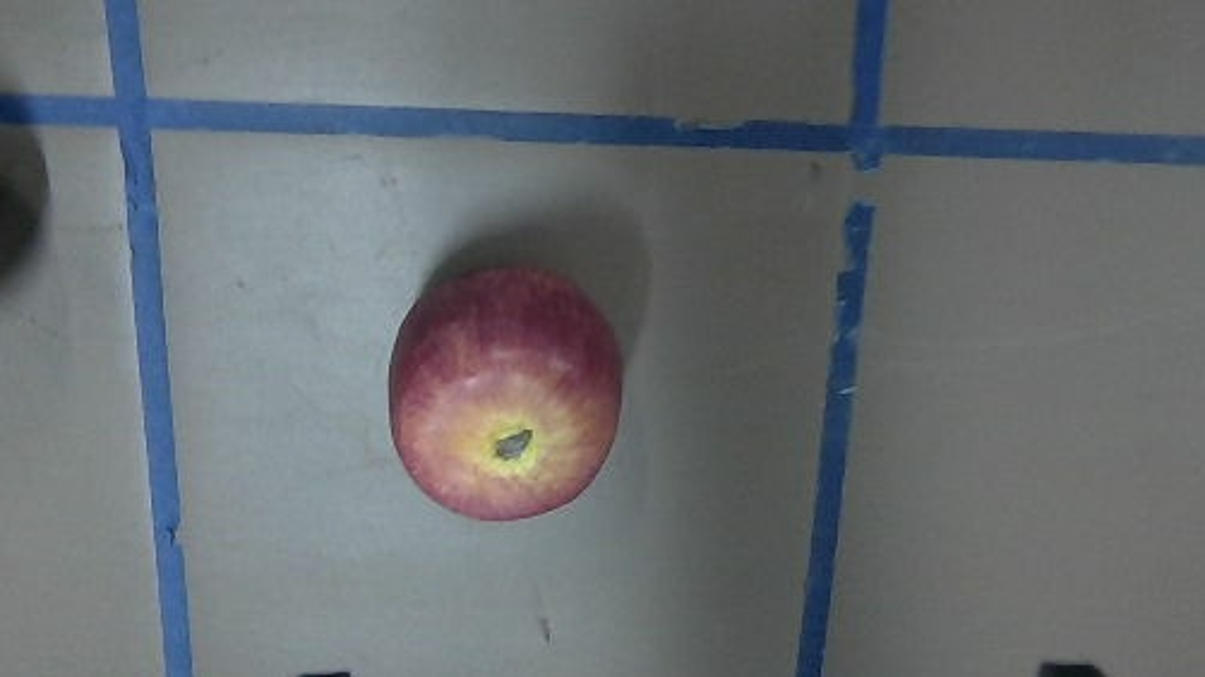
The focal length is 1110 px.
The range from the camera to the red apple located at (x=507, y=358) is 12.7 in.
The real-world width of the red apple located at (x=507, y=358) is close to 2.7 in.
